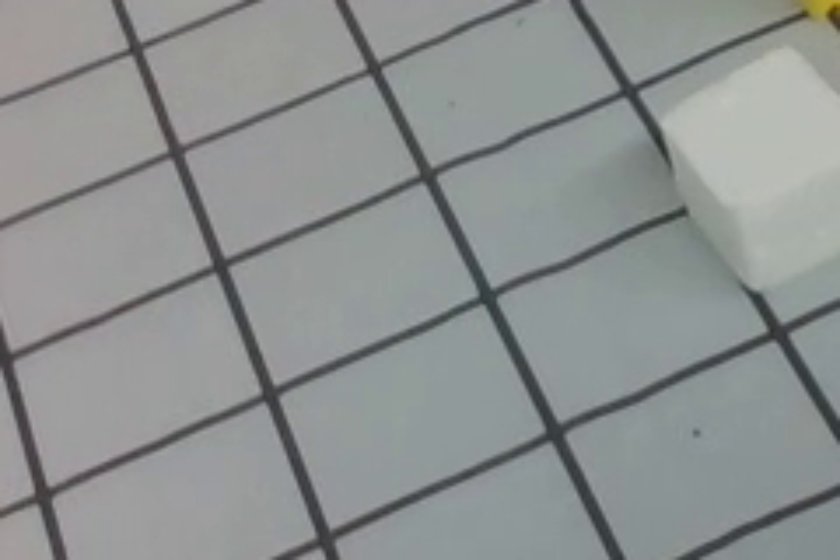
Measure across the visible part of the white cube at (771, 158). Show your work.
True span ≈ 4.2 cm
Opposite edges: (726, 77), (829, 260)
Span in the image = √((829 − 726)² + (260 − 77)²) = 210 px
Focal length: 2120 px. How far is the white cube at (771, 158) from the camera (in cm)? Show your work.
Depth = focal length × true span ÷ span in the image = 2120 × 4.2 ÷ 210 = 42.4 cm
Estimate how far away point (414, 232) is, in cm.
45.4
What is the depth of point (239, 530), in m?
0.410
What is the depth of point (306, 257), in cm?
45.4
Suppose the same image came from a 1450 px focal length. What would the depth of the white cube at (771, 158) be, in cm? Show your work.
Depth = focal length × true span ÷ span in the image = 1450 × 4.2 ÷ 210 = 29.0 cm
